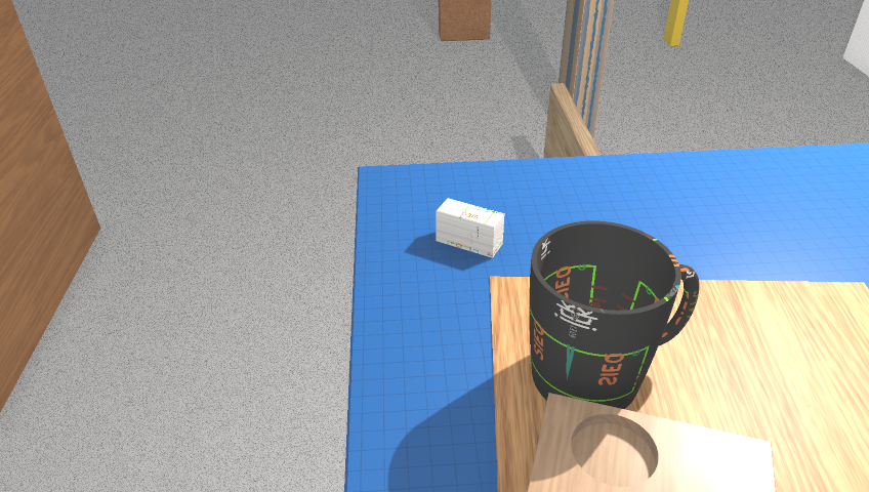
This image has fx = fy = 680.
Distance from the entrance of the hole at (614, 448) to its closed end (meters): 0.009
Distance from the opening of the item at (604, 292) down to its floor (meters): 0.097
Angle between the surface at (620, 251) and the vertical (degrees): 3
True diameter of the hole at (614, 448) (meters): 0.050
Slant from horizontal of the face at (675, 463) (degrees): 0
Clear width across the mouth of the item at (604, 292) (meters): 0.084
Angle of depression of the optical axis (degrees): 38
